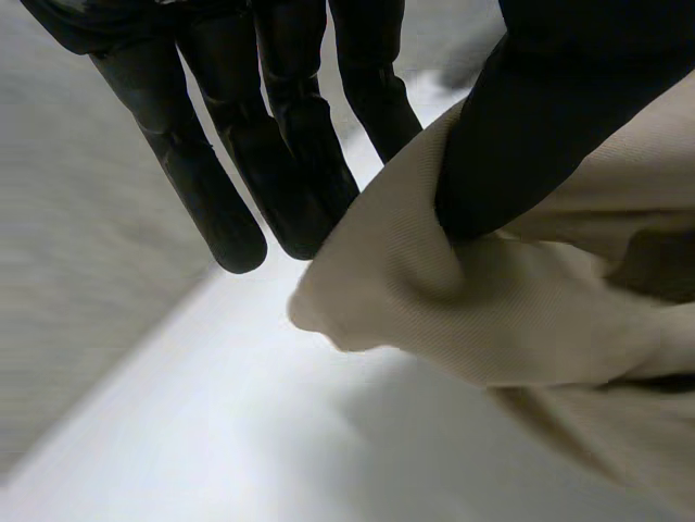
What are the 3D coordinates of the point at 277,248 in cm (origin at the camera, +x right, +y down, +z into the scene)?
(-8.9, -2.0, 53.2)

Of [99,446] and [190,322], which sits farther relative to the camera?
[190,322]

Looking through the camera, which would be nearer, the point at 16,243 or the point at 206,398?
the point at 206,398

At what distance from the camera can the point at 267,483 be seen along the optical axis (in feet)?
0.758

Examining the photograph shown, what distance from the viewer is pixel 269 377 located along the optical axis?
310mm

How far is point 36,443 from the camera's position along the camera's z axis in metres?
0.487

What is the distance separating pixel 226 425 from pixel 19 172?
0.403 metres

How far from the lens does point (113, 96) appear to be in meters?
0.537

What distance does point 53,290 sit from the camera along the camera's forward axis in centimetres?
49.8

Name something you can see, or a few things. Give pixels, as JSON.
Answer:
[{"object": "tan cloth", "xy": [456, 306]}]

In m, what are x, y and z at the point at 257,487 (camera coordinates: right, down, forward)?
(-0.050, 0.123, 0.233)

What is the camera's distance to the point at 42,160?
1.613 feet

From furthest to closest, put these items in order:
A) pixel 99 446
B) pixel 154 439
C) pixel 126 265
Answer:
pixel 126 265, pixel 99 446, pixel 154 439

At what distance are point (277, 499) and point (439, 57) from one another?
37.27 inches

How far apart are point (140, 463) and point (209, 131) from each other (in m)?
0.453

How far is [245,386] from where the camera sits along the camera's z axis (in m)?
0.320

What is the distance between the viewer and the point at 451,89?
0.603 metres

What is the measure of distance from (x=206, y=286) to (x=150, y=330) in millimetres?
92
